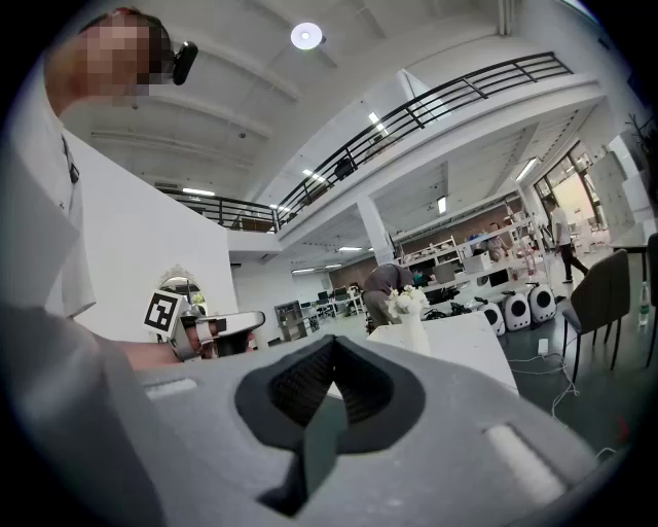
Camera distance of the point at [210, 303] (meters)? ~1.190m
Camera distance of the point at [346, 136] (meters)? ~4.657m
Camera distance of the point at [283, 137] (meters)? ~3.769m
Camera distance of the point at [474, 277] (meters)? ~1.523m
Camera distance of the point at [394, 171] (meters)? ~2.055m
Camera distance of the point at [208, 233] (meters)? ~1.359m
